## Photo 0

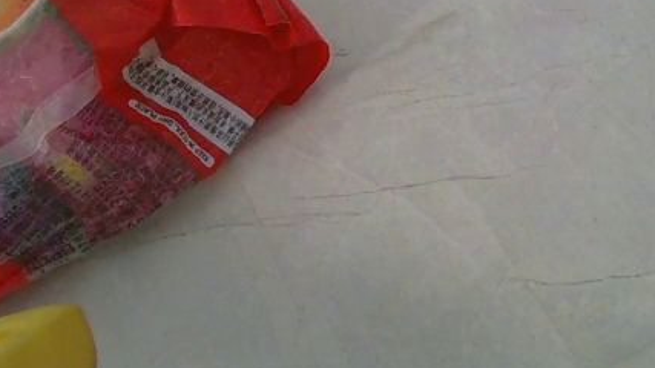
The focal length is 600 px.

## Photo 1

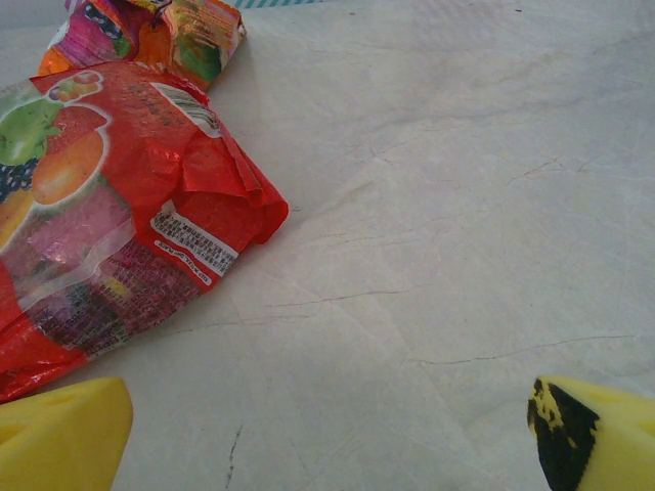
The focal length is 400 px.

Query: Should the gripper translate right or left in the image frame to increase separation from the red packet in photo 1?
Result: right
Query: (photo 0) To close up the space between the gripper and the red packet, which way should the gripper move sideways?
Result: left
